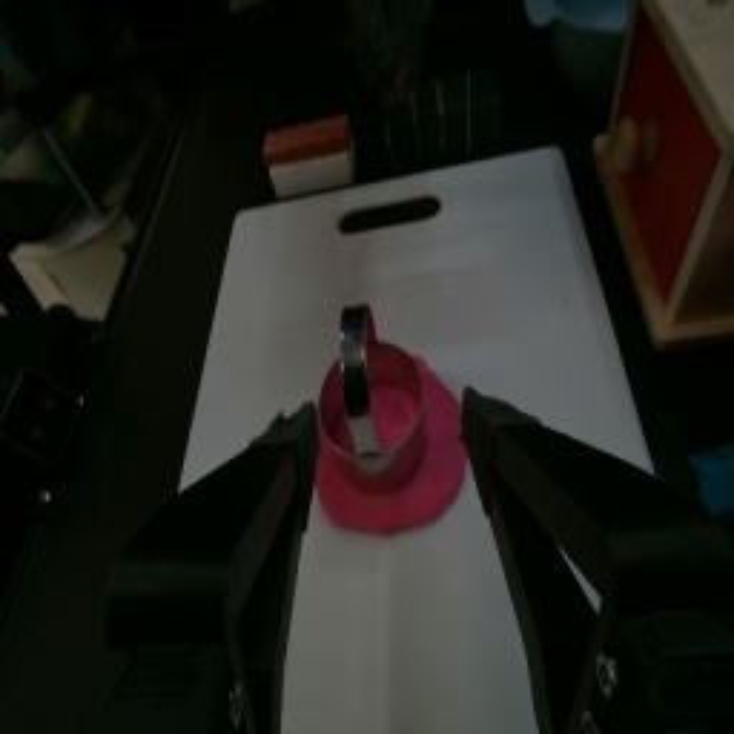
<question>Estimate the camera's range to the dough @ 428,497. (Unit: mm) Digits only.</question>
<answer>256</answer>
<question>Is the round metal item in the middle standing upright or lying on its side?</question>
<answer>It is standing upright with its handle on top.</answer>
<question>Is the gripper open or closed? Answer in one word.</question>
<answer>Open</answer>
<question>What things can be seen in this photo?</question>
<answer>A white board, flattened pink dough, a round metal cutter, a small red-and-white block, a wooden box with a red panel, and the black gripper are in view.</answer>
